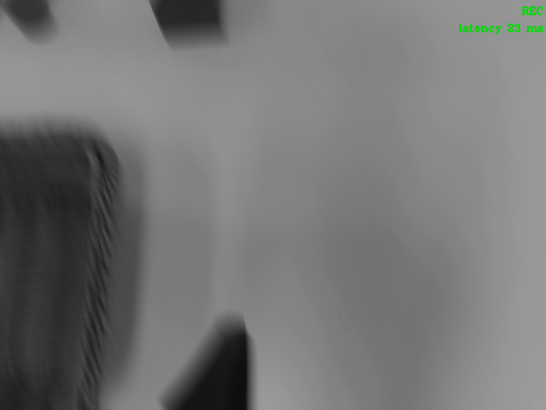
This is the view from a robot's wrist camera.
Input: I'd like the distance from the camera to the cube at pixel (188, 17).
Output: 39.4 cm
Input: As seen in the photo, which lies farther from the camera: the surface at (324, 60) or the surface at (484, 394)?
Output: The surface at (324, 60)
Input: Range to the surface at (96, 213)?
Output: 31.7 cm
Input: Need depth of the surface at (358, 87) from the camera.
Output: 39.9 cm
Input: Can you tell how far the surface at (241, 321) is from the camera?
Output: 35.7 cm
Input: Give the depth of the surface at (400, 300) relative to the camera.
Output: 35.5 cm
